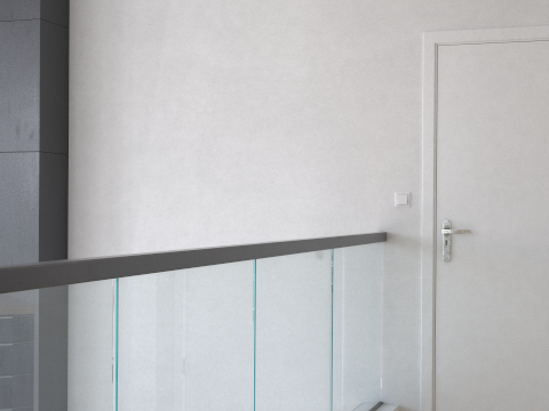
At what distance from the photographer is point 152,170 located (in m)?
5.72

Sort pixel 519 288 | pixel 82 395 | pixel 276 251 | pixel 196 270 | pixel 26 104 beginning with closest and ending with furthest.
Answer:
pixel 82 395 → pixel 196 270 → pixel 276 251 → pixel 519 288 → pixel 26 104

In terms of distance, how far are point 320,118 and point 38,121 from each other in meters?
1.56

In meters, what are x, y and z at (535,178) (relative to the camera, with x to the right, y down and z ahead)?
(1.30, -0.13, 5.06)

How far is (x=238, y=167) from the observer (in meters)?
5.56

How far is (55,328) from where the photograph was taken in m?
2.16

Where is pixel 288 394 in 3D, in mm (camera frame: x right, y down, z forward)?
(53, 702, 3755)

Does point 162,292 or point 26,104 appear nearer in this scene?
point 162,292

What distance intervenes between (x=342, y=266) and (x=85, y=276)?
94.0 inches

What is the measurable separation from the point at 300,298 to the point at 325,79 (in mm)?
1841

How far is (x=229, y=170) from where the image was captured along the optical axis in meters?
5.57

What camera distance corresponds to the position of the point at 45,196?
18.5ft

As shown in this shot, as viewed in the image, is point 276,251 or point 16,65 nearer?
point 276,251

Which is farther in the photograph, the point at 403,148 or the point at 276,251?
the point at 403,148

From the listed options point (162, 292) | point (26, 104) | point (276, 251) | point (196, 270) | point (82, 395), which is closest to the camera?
point (82, 395)

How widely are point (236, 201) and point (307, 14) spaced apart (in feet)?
3.55

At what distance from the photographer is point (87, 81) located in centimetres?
585

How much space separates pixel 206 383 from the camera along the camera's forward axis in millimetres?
2979

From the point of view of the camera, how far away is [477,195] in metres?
5.15

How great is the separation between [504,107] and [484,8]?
0.52 meters

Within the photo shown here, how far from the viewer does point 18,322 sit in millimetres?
2023

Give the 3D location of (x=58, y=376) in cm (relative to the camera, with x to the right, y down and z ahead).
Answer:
(-46, 37, 217)

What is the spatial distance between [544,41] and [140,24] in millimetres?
2223
